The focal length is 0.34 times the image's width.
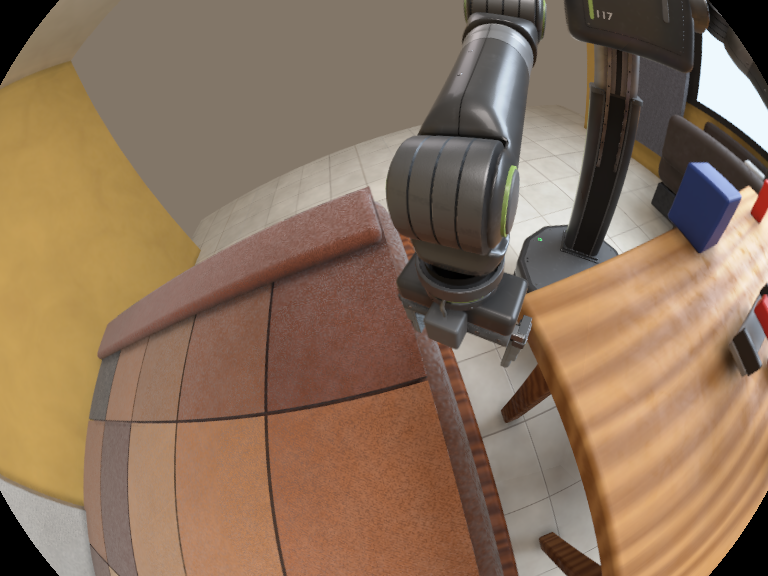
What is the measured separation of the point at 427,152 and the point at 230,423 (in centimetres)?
69.2

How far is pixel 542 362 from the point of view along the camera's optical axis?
263 millimetres

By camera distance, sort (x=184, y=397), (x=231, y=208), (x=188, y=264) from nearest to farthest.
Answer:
(x=184, y=397)
(x=188, y=264)
(x=231, y=208)

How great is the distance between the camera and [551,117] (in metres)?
2.24

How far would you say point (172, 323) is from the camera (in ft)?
2.61

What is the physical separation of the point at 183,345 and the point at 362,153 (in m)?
2.50

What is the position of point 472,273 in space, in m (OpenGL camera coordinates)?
(0.059, 0.010, -0.169)

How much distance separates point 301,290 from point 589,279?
0.67m

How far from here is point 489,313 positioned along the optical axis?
19.0 centimetres

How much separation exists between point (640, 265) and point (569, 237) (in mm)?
699

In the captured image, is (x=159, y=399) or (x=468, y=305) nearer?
(x=468, y=305)

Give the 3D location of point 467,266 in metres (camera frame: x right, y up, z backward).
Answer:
(0.056, 0.014, -0.168)

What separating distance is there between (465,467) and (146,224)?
2768 mm

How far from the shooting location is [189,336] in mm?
743

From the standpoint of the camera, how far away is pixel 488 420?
85.2 cm

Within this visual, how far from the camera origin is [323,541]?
1.033ft

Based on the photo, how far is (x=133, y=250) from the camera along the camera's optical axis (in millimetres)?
1448

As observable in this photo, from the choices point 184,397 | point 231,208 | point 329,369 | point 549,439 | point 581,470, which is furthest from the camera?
point 231,208

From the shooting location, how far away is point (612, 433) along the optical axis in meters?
0.17

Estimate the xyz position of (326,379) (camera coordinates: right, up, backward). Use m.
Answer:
(-0.123, -0.196, -0.528)

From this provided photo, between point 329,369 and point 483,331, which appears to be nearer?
point 483,331

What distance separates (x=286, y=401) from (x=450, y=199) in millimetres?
556

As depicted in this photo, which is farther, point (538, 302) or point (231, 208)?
point (231, 208)
